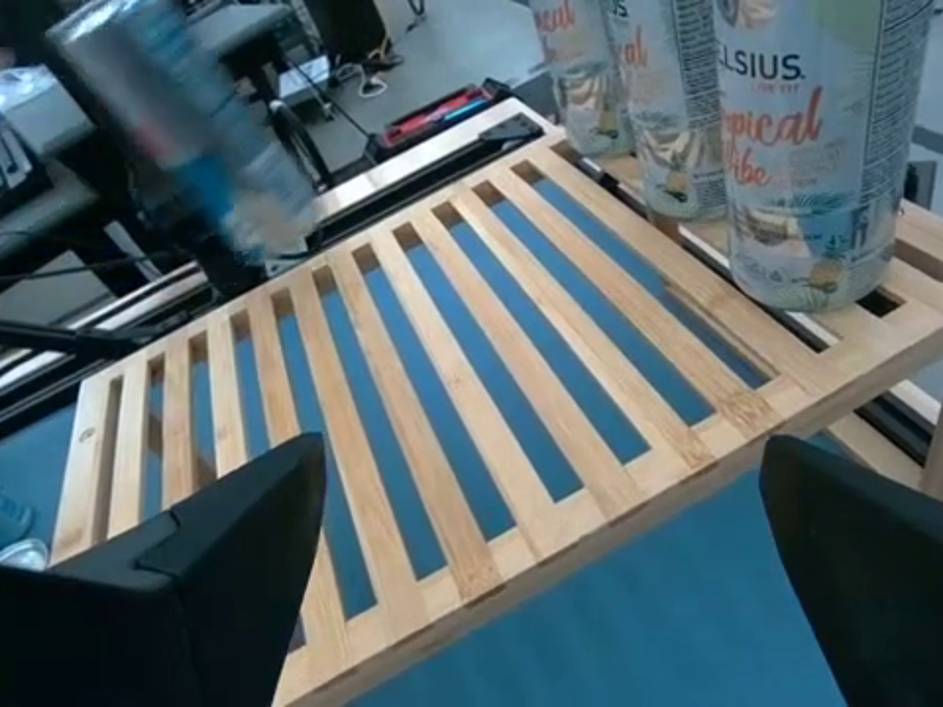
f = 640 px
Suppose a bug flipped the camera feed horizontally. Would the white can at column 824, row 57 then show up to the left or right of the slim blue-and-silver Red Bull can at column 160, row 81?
left
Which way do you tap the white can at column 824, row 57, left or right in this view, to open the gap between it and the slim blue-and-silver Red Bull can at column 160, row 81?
right
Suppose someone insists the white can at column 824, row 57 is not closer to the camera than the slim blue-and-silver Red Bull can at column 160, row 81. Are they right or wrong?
wrong
